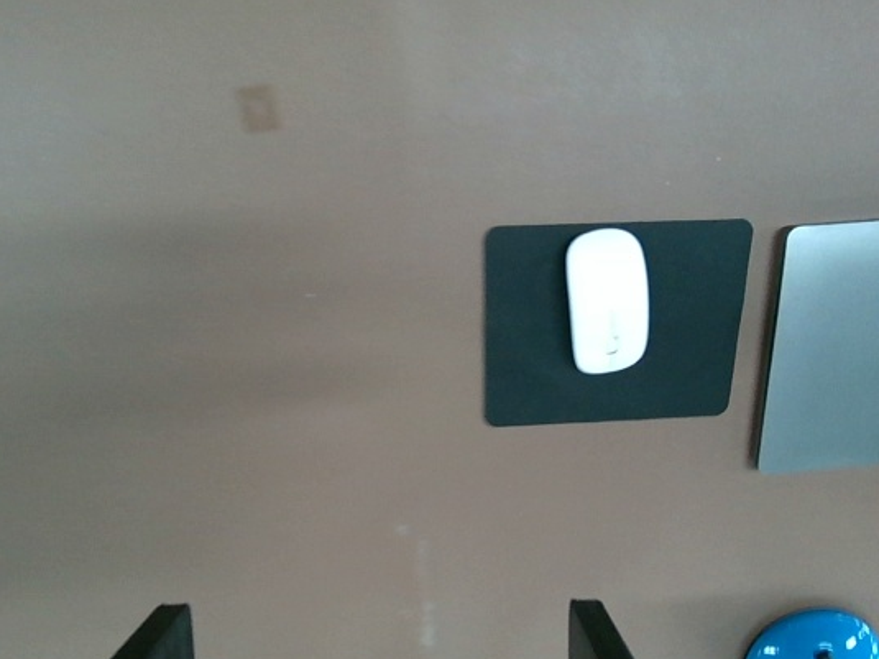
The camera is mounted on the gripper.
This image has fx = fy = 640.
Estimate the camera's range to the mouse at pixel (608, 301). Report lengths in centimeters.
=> ~48.4 centimeters
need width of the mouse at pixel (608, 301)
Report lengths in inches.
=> ~2.4 inches
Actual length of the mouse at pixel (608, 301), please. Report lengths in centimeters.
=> ~11.1 centimeters
